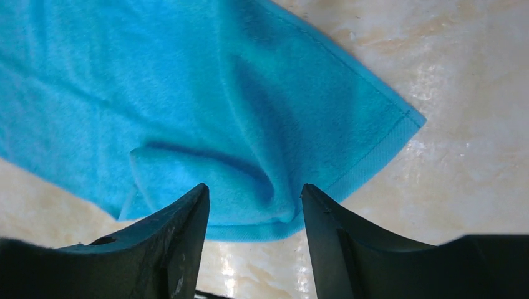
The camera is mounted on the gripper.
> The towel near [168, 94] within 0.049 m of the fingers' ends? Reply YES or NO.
NO.
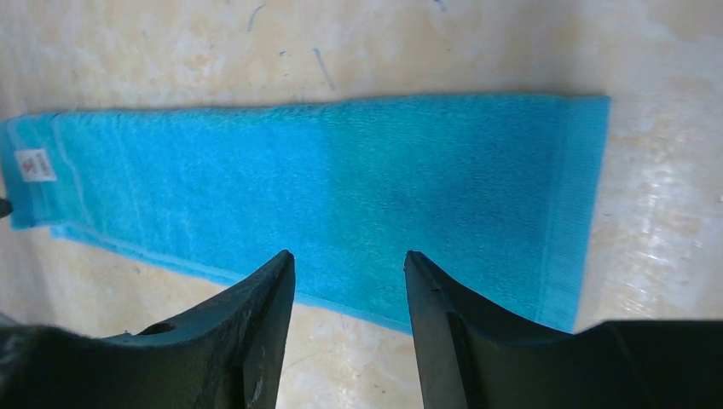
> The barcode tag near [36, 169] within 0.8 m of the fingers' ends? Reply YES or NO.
YES.
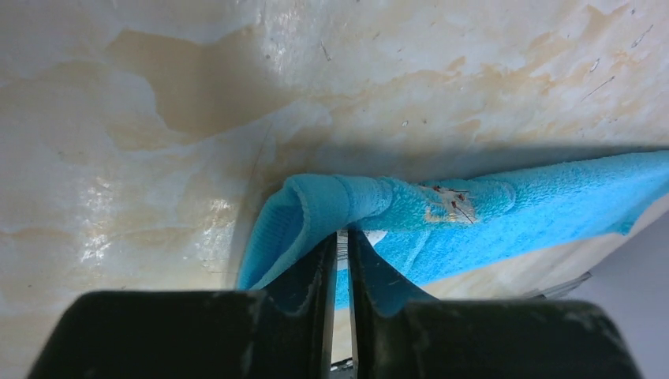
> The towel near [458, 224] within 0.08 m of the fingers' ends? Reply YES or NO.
YES.
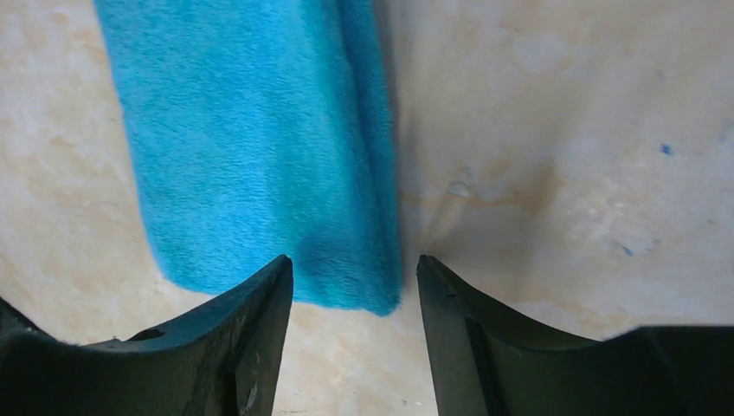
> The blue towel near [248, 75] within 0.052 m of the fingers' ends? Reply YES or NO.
NO.
